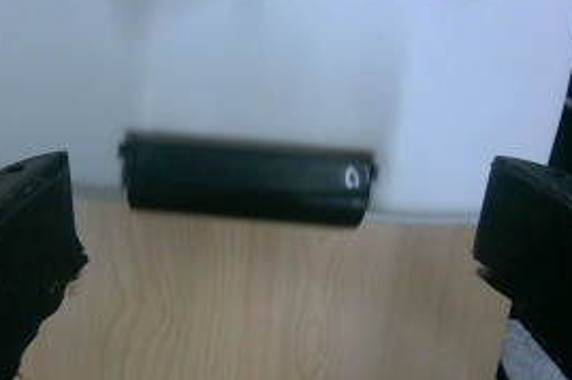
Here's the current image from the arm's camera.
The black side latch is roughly 2.1 cm across.
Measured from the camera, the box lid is 12.3 cm away.
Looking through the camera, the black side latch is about 12.7 cm away.
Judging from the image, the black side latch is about 6.8 cm long.
